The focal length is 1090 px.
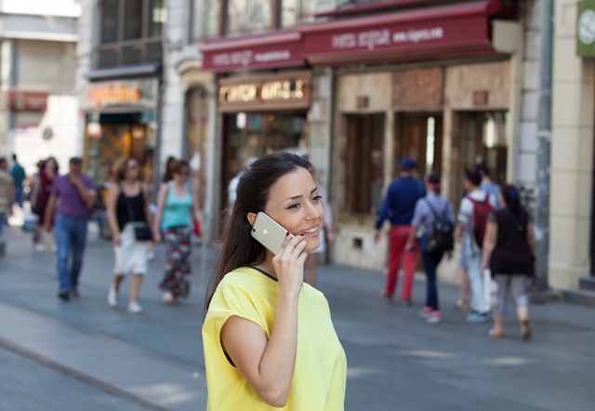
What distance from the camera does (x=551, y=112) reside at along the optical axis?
1402 centimetres

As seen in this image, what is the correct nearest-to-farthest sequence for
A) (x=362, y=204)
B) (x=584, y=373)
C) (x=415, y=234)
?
(x=584, y=373) → (x=415, y=234) → (x=362, y=204)

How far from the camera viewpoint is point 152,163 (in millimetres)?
25656

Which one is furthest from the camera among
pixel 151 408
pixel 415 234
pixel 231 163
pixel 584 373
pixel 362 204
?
pixel 231 163

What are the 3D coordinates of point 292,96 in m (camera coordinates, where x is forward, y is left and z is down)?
(19.77, 0.09, -1.98)

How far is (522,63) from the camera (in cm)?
1493

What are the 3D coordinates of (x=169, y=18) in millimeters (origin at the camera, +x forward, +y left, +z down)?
(24391, 2865, -4199)

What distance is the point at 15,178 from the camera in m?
24.4

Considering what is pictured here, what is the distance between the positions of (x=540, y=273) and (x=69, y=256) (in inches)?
233

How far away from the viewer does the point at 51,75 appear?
130ft

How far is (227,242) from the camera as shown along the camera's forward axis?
3.08m

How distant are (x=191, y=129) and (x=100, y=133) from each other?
5.65m

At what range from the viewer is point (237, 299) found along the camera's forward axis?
9.18 ft

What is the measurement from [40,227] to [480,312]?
32.2ft

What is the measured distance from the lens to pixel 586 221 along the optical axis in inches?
558

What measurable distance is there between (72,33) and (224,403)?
37.1 metres

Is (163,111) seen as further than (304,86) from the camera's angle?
Yes

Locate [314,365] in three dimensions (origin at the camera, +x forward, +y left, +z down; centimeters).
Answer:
(284, -4, 42)

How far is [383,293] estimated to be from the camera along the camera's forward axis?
13.9 m

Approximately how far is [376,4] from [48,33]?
77.4ft

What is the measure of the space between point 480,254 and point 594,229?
2.64 metres

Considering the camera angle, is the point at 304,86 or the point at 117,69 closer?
the point at 304,86

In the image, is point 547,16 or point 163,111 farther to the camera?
point 163,111
